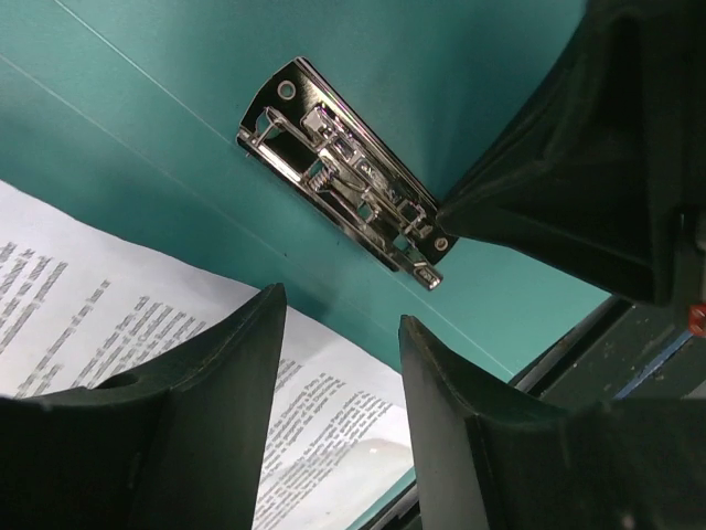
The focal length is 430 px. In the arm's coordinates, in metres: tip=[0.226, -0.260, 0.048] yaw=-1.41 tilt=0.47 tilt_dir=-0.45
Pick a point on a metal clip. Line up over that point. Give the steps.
Metal clip: pixel (300, 129)
Going straight down, the gripper lands at: (319, 283)
Gap right in the picture: about -0.004 m
Gap up in the picture: about 0.060 m
Picture right, in the arm's axes = (cos(yaw), sin(yaw)) = (cos(-1.41), sin(-1.41)) = (0.160, -0.987)
Picture up, in the arm's axes = (-sin(yaw), cos(yaw)) = (0.987, 0.160)
Move = gap right * picture right + gap up * picture up = -0.004 * (0.160, -0.987) + 0.060 * (0.987, 0.160) = (0.059, 0.014) m
Target = tip + move = (0.226, -0.260) + (0.059, 0.014) = (0.285, -0.246) m
Distance to move = sqrt(0.059^2 + 0.014^2) = 0.061 m
Lined up already (within 0.02 m)? 0.061 >= 0.02, so no
